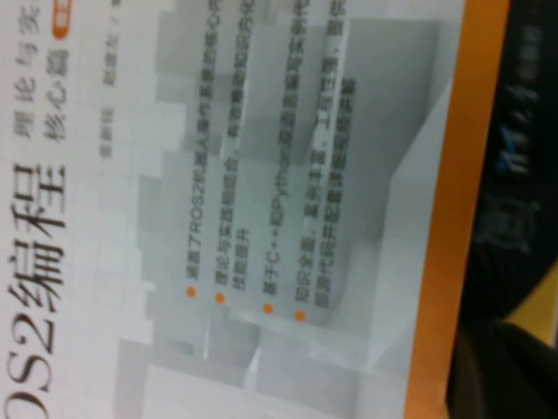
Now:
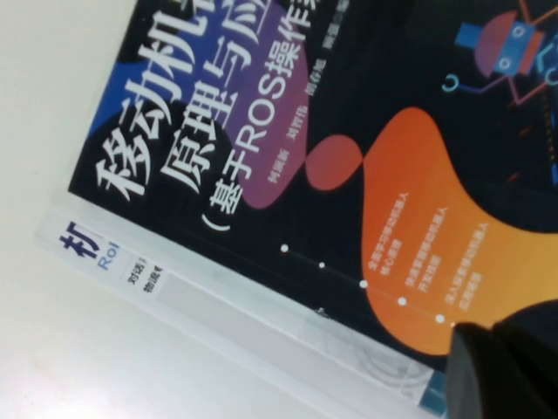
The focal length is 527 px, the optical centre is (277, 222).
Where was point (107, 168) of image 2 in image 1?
out of view
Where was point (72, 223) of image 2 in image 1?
out of view
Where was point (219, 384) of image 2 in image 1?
out of view
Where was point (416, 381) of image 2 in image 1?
out of view
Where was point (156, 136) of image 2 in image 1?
out of view
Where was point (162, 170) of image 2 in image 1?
out of view
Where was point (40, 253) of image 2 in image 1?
out of view
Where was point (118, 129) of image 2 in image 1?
out of view
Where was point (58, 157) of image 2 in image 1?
out of view
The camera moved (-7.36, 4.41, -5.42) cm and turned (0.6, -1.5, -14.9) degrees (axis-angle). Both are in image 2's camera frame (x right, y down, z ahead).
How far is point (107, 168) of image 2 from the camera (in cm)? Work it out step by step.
In image 1: out of view, so can't triangulate
Depth by eye ≈ 26.2 cm
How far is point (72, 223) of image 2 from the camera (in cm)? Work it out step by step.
In image 1: out of view, so can't triangulate
Depth by eye ≈ 29.2 cm
